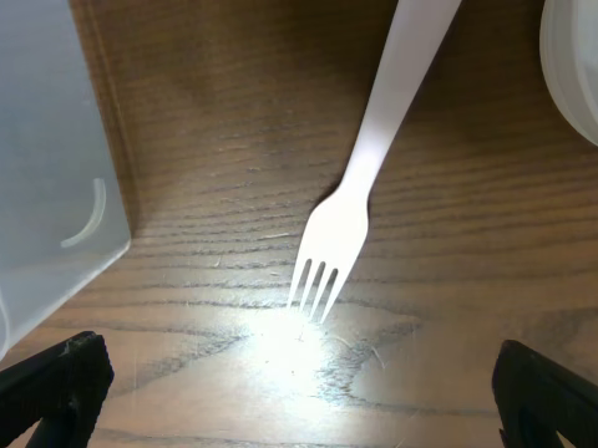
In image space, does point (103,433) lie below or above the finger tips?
In the image, point (103,433) is below the finger tips.
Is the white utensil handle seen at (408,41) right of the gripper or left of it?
My answer: right.
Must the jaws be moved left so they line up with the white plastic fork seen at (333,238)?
No.
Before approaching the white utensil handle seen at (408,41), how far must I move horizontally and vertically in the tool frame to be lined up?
It's 41 mm to the right and 70 mm up in the gripper's frame.
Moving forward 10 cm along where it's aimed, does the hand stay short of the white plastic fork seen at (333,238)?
No.
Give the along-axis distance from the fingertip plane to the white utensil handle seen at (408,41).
About 92 mm, forward only.
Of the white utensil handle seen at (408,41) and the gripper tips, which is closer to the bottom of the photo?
The gripper tips are nearer the bottom of the photo than the white utensil handle seen at (408,41).
